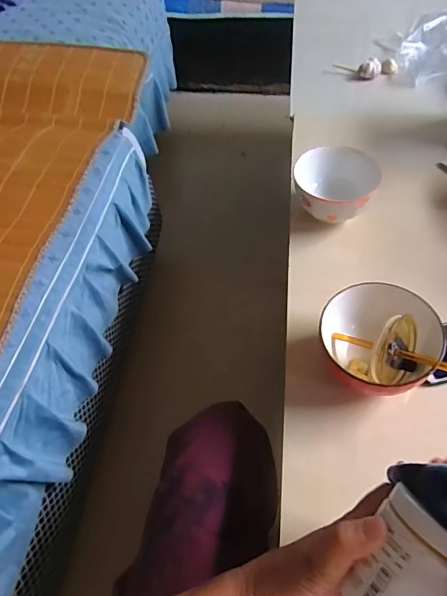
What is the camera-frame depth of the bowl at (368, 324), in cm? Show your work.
Edge pixels: (319, 338), (445, 338)
Actual size across the line of sight ≈ 14.5 cm
Size in pixels = 445 - 319 = 126 px
Focal length ≈ 410 px
Distance = focal length · actual size / size in pixels = 410 · 14.5 / 126 = 47.2 cm
